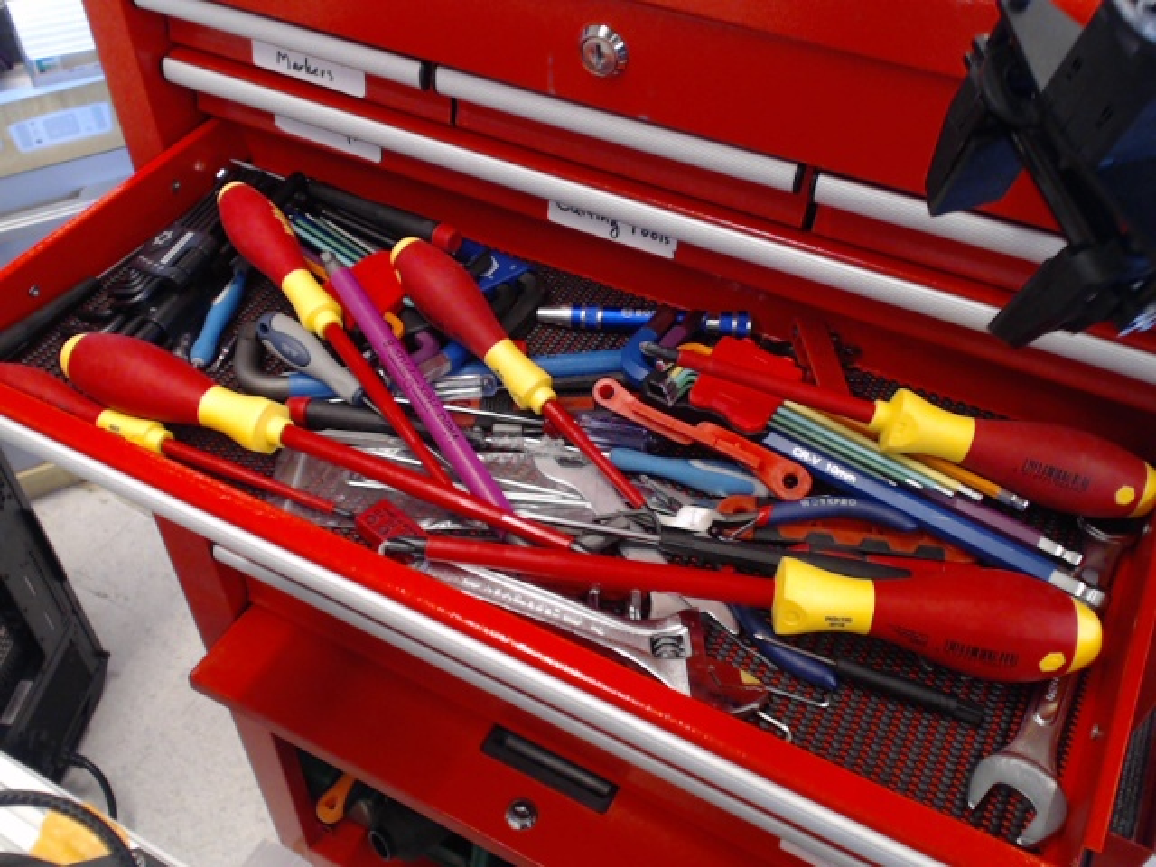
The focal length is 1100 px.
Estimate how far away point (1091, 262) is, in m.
0.291
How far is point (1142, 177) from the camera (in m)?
0.286
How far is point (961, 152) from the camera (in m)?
0.337
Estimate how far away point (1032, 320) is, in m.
0.319
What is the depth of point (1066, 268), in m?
0.298
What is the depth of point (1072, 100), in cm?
28.6
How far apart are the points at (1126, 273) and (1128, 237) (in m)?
0.010
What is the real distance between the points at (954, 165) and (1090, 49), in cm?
6.9
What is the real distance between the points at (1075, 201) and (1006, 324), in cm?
4.3
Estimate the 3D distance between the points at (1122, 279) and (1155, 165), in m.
0.030
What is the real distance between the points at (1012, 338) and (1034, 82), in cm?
7.5
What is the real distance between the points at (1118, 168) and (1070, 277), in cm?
3.0
